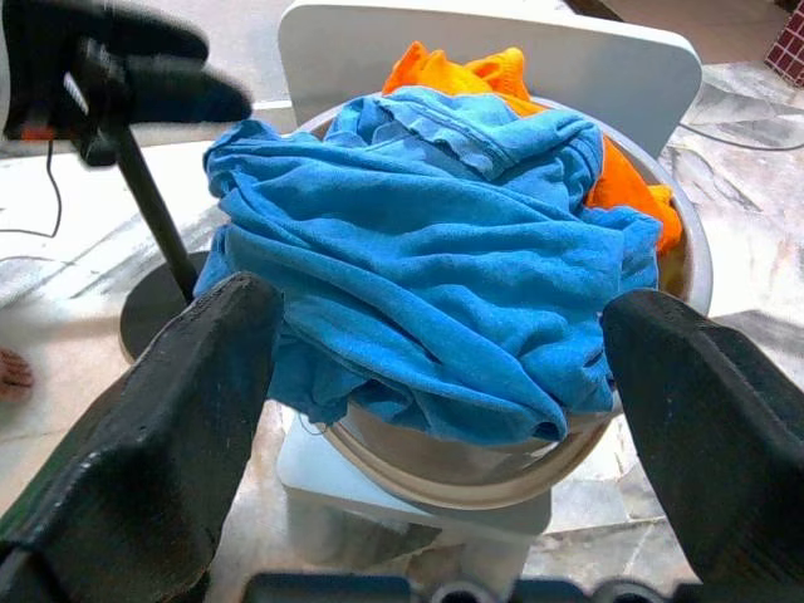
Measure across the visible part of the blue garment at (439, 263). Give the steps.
Physical size ≈ 25.1 cm
Opposite edges: (212, 242), (657, 285)
Apparent size = √((657 − 212)² + (285 − 242)²) = 447 px
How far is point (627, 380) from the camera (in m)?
0.095
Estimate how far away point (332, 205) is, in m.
0.269
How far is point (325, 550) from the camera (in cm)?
76.6
